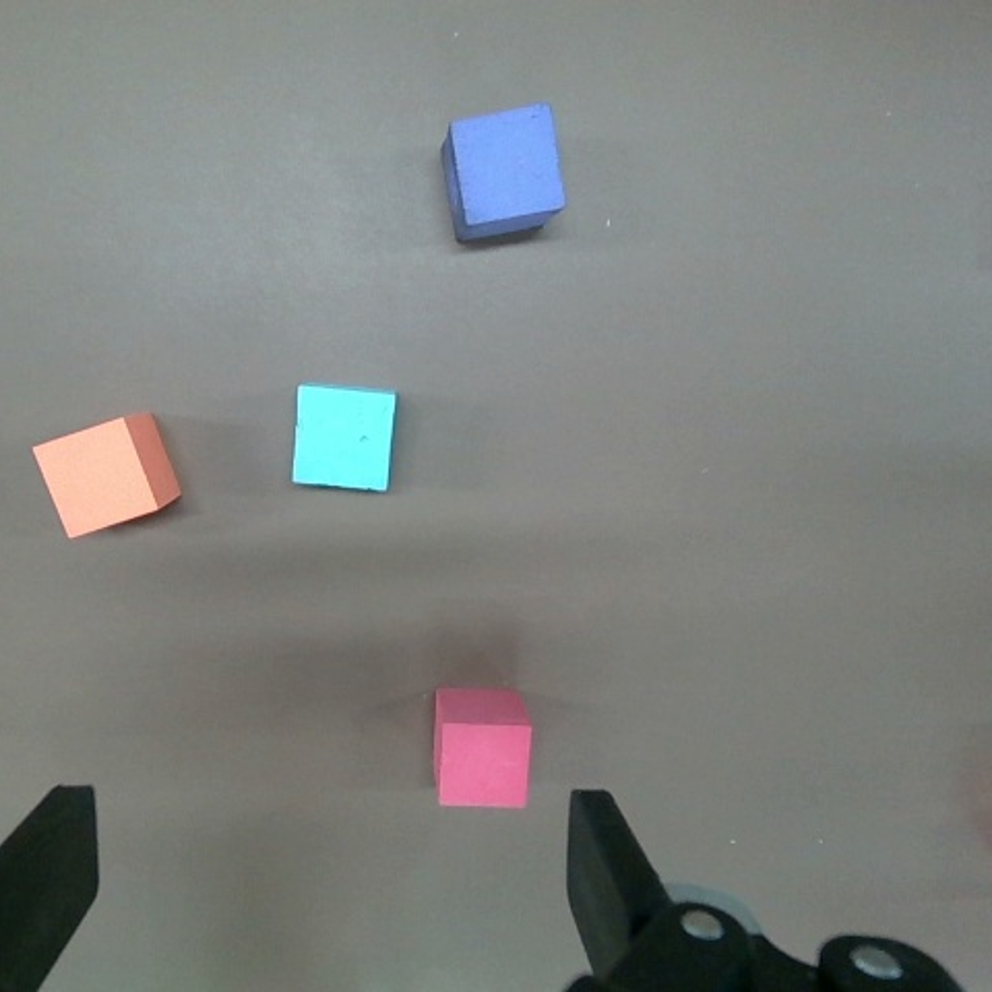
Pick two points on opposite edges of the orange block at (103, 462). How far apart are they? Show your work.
True span ≈ 5.8 cm
Edges: (93, 429), (122, 521)
Apparent span = √((122 - 93)² + (521 - 429)²) = 96 px
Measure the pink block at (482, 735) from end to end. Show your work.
True span ≈ 7.7 cm
Edges: (482, 689), (482, 804)
Apparent span = 804 - 689 = 115 px
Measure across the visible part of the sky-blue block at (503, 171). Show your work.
True span ≈ 6.3 cm
Edges: (448, 181), (558, 163)
Apparent span = √((558 - 448)² + (181 - 163)²) = 111 px
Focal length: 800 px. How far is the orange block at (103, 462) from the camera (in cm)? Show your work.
Distance = focal length · true span / apparent span = 800 · 5.8 / 96 = 48.3 cm
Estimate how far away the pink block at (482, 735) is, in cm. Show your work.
Distance = focal length · true span / apparent span = 800 · 7.7 / 115 = 53.6 cm
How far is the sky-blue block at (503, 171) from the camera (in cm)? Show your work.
Distance = focal length · true span / apparent span = 800 · 6.3 / 111 = 45.4 cm
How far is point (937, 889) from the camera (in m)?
0.611
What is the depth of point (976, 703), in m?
0.584
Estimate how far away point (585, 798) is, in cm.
14.6
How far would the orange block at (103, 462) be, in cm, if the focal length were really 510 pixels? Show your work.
Distance = focal length · true span / apparent span = 510 · 5.8 / 96 = 30.8 cm
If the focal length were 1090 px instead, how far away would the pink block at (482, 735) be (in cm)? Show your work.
Distance = focal length · true span / apparent span = 1090 · 7.7 / 115 = 73.0 cm
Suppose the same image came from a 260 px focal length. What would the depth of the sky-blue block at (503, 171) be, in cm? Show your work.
Distance = focal length · true span / apparent span = 260 · 6.3 / 111 = 14.8 cm
